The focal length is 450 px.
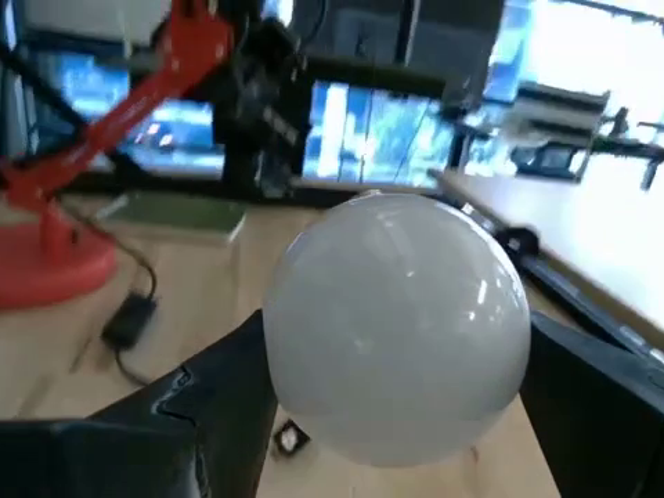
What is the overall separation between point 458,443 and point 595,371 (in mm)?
31

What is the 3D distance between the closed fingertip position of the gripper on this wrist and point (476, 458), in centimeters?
23.5

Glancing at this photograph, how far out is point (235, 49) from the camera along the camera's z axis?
45.7 cm

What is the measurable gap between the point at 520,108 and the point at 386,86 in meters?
1.596

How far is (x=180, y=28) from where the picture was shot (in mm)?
358

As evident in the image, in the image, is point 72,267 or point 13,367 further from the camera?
point 72,267

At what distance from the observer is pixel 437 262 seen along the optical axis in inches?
3.28

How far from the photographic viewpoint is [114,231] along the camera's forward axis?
549 mm

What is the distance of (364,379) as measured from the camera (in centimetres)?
8.3

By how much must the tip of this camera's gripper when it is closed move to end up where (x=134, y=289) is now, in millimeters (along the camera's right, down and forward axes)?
(-204, 20, 329)

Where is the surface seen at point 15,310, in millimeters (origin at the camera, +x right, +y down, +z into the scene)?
(-261, 51, 384)

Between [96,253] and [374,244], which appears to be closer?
[374,244]

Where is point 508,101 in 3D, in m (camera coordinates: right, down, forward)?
(0.949, -0.791, 2.348)

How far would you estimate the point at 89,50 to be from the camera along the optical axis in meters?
2.762

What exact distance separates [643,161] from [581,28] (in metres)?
1.357

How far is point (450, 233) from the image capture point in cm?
8.7

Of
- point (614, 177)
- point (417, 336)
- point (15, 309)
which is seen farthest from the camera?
point (614, 177)

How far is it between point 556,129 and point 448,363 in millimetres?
2592

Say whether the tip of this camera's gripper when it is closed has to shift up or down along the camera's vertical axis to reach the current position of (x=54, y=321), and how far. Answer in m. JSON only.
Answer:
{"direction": "down", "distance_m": 0.041}

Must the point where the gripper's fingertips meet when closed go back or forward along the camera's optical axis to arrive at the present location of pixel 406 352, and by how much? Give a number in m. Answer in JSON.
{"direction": "back", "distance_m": 0.027}

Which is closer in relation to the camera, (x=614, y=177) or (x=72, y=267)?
(x=72, y=267)

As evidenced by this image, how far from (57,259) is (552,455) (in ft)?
1.476

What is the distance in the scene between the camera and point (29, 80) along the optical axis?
59.4cm

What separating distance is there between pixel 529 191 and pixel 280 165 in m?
0.585

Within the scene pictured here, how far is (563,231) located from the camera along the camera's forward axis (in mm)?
751

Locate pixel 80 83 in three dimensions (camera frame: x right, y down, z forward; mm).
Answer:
(-1543, -1019, 2838)

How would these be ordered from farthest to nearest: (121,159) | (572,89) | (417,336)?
1. (572,89)
2. (121,159)
3. (417,336)
